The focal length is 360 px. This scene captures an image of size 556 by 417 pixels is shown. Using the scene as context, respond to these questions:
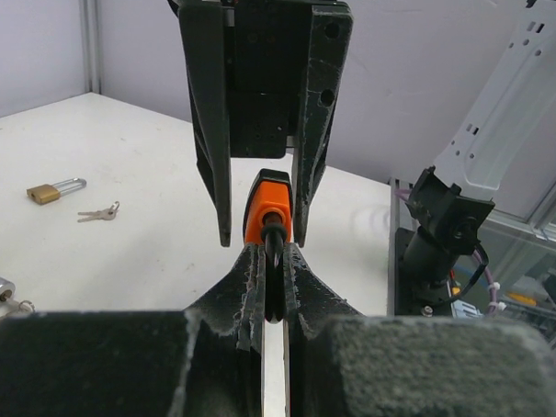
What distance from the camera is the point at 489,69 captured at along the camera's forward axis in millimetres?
624

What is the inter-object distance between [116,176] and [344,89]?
45.2 cm

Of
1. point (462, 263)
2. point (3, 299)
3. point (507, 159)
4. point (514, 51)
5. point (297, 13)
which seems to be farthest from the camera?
point (462, 263)

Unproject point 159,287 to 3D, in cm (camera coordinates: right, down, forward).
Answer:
(-12.8, 8.5, 38.6)

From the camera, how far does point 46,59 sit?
0.715 metres

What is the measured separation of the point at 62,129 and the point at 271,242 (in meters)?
0.651

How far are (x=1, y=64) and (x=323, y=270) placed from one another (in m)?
0.668

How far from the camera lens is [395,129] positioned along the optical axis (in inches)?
28.35

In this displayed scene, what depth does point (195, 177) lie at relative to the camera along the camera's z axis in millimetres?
592

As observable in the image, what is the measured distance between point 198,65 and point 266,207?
83 millimetres

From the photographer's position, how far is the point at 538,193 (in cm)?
69.7

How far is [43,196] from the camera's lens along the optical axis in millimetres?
453

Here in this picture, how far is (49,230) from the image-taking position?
1.386 feet

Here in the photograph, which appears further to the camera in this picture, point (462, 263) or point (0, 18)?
point (0, 18)

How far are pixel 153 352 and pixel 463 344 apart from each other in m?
0.031

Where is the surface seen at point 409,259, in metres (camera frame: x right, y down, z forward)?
(0.176, 0.068, 0.484)

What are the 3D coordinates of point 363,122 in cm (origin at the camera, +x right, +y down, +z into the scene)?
(17.3, -17.4, 73.0)

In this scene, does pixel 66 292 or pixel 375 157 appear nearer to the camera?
pixel 66 292

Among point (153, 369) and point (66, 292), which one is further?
point (66, 292)

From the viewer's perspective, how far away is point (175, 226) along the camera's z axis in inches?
18.83

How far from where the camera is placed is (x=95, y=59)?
816 millimetres

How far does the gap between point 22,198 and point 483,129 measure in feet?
1.829

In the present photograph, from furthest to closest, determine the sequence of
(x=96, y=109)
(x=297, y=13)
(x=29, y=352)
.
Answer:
(x=96, y=109) → (x=297, y=13) → (x=29, y=352)
